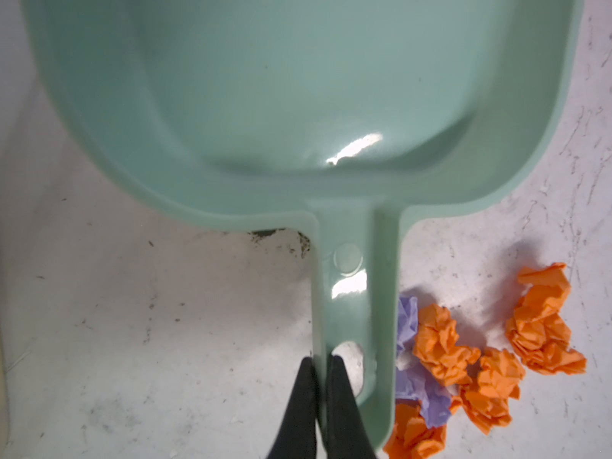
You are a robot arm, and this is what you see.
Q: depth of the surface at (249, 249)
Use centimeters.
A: The depth is 11.6 centimeters.
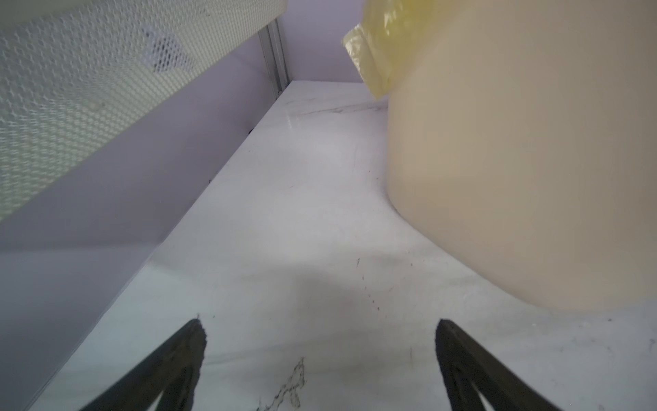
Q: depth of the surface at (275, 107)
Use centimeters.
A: The depth is 40.9 centimeters.
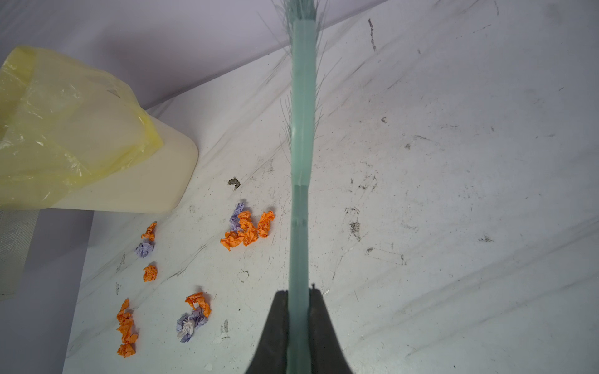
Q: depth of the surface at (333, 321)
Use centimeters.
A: The depth is 30.5 centimeters.
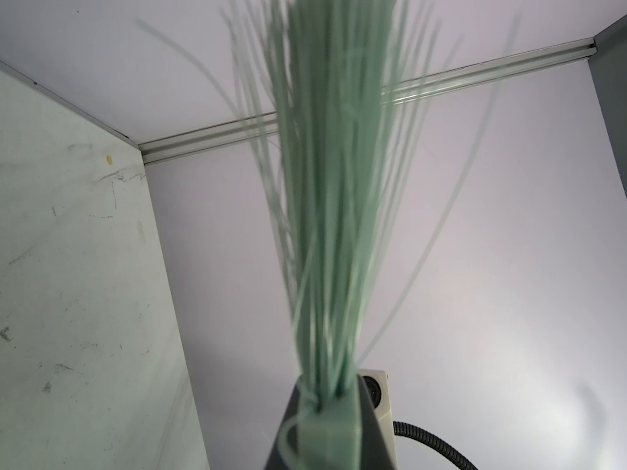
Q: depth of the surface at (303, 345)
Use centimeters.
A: The depth is 7.3 centimeters.
